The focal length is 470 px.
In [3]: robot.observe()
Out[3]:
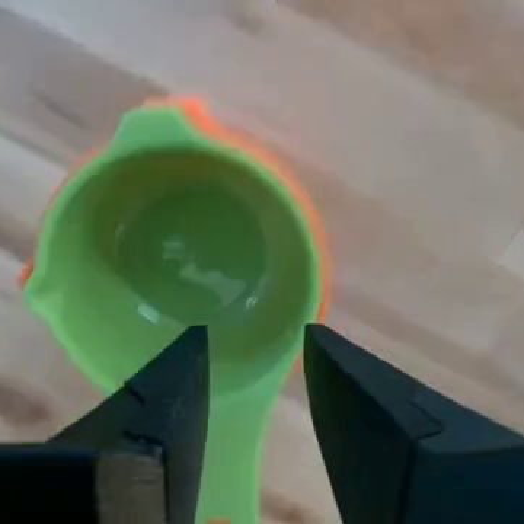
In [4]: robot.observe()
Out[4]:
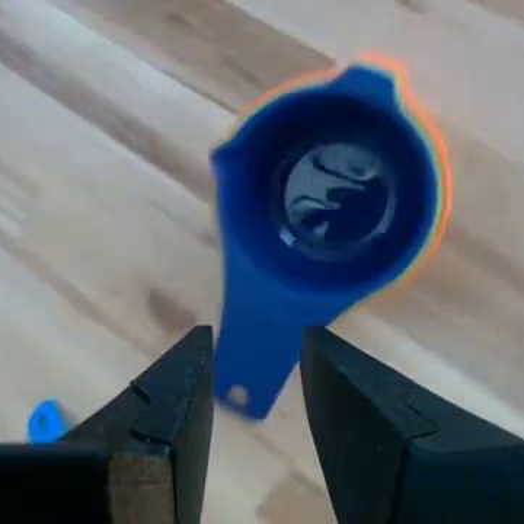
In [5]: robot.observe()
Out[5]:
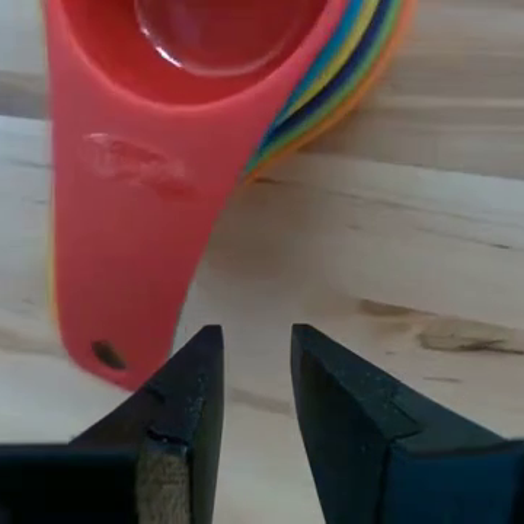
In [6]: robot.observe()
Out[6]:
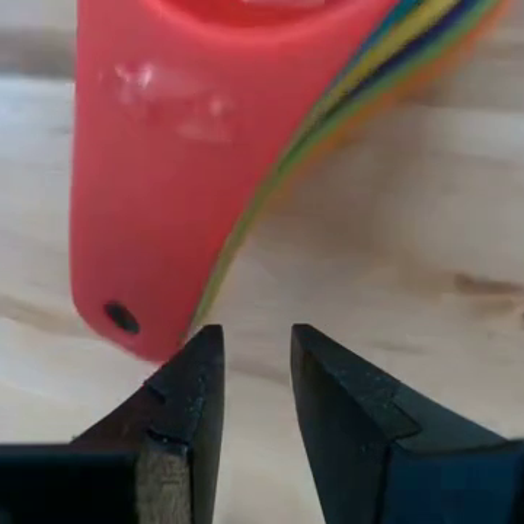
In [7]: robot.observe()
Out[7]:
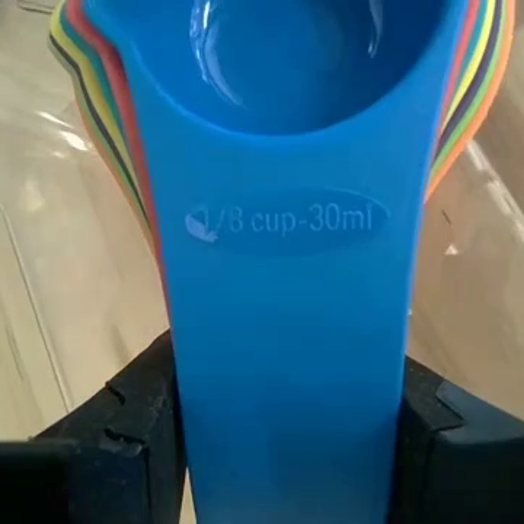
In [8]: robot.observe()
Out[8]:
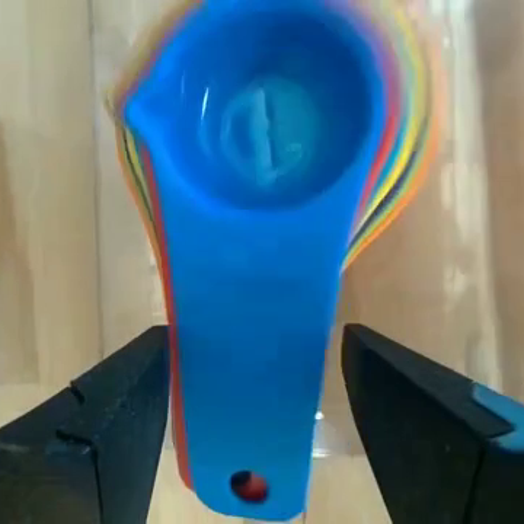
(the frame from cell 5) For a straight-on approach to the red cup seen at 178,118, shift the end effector 19 millimetres to the left and 50 millimetres up.
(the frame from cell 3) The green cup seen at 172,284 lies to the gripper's left.
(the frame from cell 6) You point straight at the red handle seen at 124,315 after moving 32 millimetres to the left and 7 millimetres up.
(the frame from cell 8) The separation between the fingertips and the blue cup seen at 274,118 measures 50 millimetres.
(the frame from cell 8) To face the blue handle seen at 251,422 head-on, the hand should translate 3 millimetres to the left and 15 millimetres down.
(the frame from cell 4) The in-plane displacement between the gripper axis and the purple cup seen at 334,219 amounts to 39 millimetres to the right and 2 millimetres up.
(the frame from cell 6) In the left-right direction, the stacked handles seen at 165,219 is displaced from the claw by 21 millimetres to the left.
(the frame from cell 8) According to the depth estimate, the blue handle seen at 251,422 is 106 millimetres from the camera.
